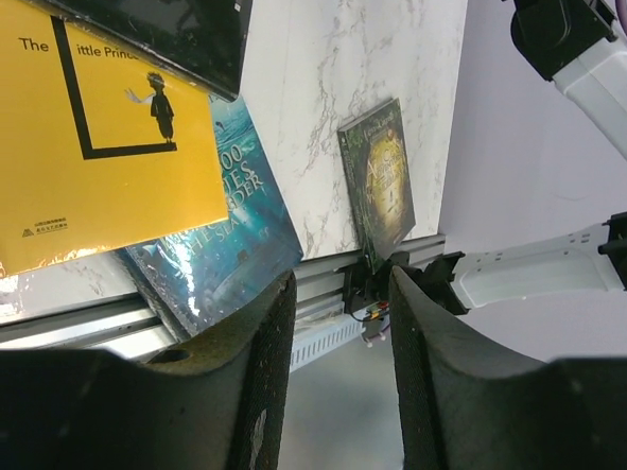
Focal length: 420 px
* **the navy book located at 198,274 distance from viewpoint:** 13.3 in
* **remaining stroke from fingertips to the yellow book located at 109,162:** 4.1 in
